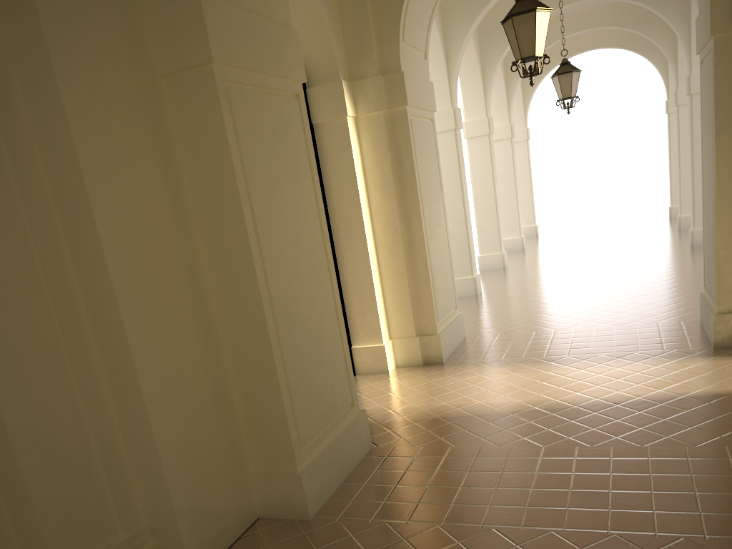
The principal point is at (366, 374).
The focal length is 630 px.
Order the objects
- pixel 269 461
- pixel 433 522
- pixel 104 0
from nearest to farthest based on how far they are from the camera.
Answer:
pixel 104 0, pixel 433 522, pixel 269 461

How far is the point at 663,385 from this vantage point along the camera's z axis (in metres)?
6.90

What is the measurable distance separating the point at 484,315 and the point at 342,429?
661 centimetres

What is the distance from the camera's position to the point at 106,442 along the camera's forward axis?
430 cm

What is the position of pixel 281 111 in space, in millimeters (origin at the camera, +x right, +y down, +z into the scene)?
(-709, -2203, 5239)

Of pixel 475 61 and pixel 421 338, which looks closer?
pixel 421 338

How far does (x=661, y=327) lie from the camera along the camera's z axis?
9162 mm

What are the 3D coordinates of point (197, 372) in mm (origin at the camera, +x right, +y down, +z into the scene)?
(-1284, -18, 4775)

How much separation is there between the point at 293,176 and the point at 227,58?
1116 mm

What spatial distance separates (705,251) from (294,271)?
6.27 m

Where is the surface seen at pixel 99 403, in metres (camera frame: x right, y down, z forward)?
(-1.82, 0.20, 4.26)

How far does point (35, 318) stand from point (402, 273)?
19.1 feet

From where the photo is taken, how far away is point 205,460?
15.8ft

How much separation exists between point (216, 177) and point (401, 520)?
2.99 meters

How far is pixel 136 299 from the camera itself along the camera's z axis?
4221 mm

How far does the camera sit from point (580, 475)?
206 inches

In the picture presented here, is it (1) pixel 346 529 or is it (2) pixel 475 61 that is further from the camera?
(2) pixel 475 61

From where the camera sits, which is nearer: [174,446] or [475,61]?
[174,446]

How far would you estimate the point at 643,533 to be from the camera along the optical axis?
4.29 metres

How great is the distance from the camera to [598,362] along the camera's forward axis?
804cm

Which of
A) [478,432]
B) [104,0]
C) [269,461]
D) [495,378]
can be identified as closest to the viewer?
[104,0]

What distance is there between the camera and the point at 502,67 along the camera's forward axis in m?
19.1

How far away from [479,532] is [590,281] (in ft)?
33.5
